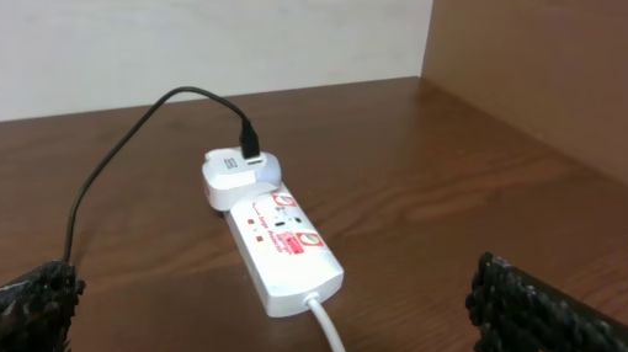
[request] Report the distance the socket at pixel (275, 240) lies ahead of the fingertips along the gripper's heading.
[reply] 18.6 centimeters
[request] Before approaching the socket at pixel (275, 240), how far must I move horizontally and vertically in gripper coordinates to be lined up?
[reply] 0.7 centimeters to the right, then 12.4 centimeters down
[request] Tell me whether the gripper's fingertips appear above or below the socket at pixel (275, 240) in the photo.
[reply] below
